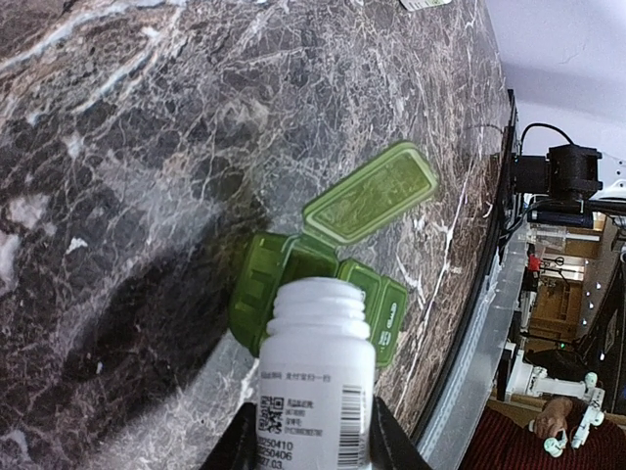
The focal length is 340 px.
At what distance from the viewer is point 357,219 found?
107mm

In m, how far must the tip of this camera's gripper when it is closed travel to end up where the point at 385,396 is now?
0.15

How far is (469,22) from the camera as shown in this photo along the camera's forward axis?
1.012ft

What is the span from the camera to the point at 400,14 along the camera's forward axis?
182 millimetres

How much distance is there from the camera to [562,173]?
1.252 ft

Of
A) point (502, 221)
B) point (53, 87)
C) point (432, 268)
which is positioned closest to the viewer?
point (53, 87)

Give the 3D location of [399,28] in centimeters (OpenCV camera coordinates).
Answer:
(6.1, -13.3, 18.1)

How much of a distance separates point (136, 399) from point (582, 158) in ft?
1.82

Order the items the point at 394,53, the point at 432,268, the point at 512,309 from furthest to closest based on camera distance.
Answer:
the point at 512,309 → the point at 432,268 → the point at 394,53

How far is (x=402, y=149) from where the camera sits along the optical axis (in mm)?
90

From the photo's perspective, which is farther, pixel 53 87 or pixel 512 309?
pixel 512 309

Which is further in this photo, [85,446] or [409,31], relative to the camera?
[409,31]

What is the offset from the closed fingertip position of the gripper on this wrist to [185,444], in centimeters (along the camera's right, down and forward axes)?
(-4.6, 2.1, 0.8)

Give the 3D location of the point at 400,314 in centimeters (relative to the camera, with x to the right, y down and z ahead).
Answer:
(4.6, 3.8, 15.4)

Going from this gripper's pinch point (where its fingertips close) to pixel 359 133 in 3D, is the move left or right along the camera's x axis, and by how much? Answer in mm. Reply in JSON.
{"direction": "right", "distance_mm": 24}

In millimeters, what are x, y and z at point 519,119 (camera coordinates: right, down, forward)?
(461, -249, 588)

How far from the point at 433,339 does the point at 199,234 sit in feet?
0.80

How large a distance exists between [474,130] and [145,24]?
1.099ft

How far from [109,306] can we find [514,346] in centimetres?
97.7

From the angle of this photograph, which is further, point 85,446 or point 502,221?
point 502,221

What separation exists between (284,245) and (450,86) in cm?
24.2

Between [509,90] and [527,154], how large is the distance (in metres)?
0.17

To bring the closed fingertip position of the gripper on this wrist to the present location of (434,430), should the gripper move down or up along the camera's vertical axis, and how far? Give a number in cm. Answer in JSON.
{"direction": "down", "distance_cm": 17.5}

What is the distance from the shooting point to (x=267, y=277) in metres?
0.10

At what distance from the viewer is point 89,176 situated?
0.07 meters

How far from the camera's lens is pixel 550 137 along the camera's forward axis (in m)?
0.58

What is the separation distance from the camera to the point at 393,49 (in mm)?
177
